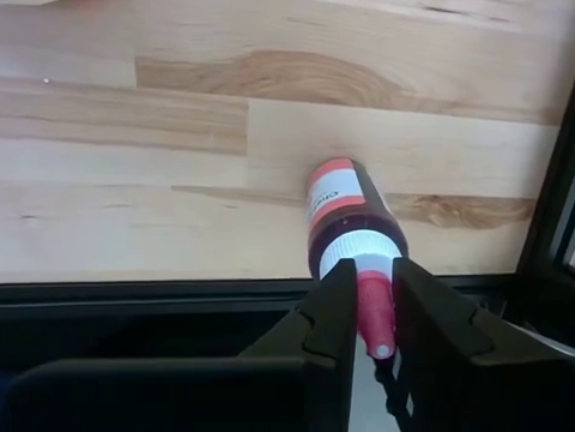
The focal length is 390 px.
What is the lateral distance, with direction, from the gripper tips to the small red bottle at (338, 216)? Left 0.5 in
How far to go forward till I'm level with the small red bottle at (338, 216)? 1.2 in
